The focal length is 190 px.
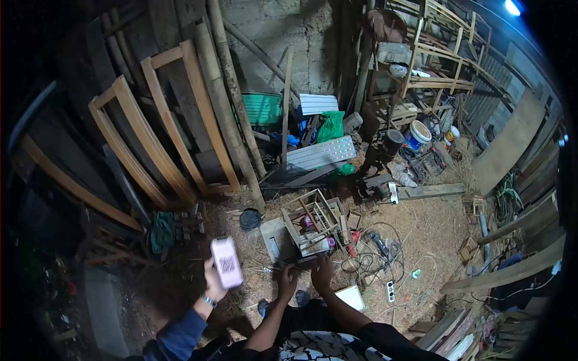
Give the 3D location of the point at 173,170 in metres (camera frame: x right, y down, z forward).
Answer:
(-1.047, -0.117, 1.420)

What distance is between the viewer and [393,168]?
1719 millimetres

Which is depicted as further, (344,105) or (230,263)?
(344,105)

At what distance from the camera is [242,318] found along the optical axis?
3.745 feet

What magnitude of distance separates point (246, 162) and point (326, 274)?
37.90 inches

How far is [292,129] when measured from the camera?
1.746m

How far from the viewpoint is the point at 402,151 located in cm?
190.1

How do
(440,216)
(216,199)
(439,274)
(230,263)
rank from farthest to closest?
1. (216,199)
2. (440,216)
3. (439,274)
4. (230,263)

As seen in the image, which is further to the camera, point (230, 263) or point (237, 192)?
point (237, 192)

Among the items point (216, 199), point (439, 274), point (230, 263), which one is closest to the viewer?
point (230, 263)

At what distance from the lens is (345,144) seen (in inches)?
65.81

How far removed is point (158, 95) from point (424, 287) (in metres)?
2.729

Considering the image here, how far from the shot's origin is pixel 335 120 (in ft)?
5.491

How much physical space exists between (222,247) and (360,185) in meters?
1.346

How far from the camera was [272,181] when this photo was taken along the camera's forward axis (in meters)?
1.617

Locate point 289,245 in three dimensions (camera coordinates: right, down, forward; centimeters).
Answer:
(-0.3, 52.0, 147.5)

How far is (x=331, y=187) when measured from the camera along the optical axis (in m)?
1.686

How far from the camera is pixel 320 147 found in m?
1.683

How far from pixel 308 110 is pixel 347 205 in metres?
0.909

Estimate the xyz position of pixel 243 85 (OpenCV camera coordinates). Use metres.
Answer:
(-0.464, -0.978, 1.630)

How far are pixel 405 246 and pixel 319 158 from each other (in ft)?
3.865

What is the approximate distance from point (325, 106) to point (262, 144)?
29.98 inches
